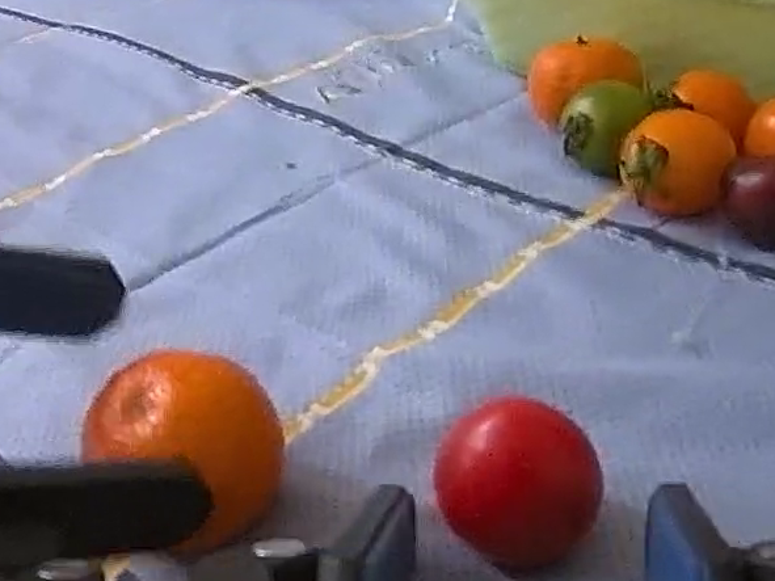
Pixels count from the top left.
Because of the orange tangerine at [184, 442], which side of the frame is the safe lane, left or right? right
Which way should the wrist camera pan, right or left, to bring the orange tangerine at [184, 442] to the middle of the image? left
